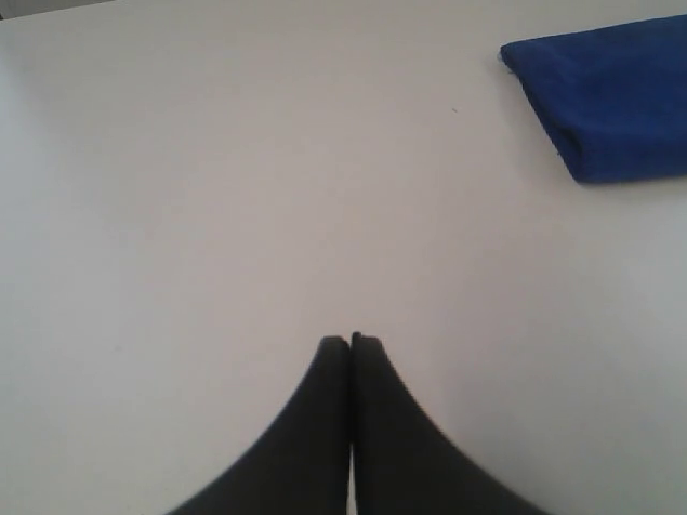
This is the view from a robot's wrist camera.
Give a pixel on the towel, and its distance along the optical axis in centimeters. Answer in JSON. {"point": [620, 95], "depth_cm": 36.3}
